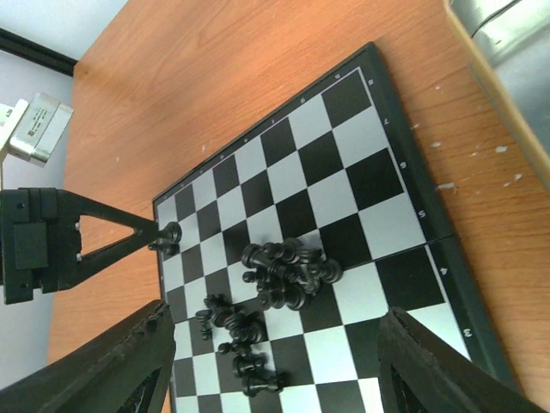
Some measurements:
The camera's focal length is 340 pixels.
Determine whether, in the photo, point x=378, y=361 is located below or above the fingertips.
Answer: below
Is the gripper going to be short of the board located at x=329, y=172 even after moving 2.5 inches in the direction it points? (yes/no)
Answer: yes
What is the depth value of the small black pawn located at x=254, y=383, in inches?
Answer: about 9.1 inches
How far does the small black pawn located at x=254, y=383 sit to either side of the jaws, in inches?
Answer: 0.6 inches to the left
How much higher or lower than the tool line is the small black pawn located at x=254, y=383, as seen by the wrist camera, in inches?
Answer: 5.6 inches down
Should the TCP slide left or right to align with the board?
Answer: right
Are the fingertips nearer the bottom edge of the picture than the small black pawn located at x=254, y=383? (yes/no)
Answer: no
